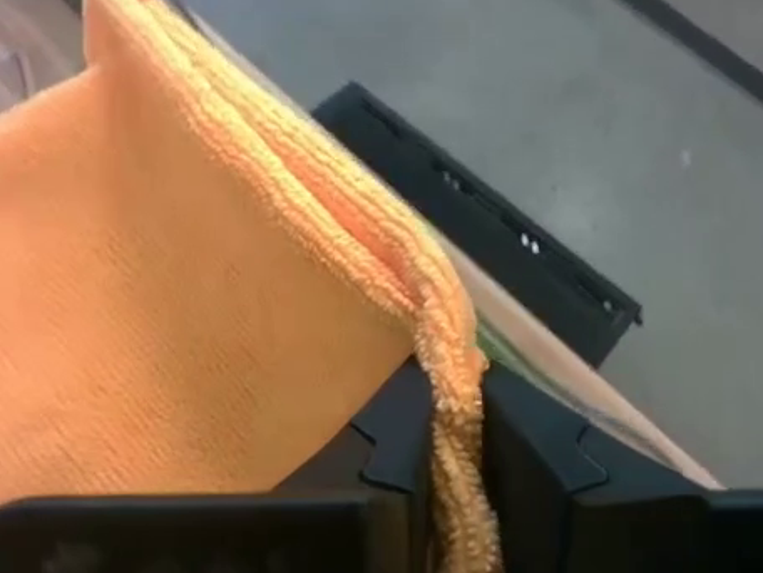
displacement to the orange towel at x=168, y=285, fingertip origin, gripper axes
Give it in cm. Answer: That's 7.8 cm to the left, 0.3 cm up and 4.4 cm forward.
